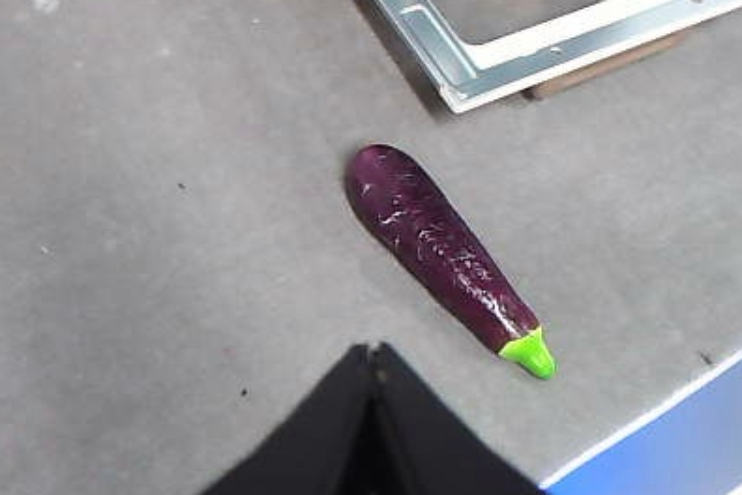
The overall length of the purple eggplant works out to 17 centimetres.
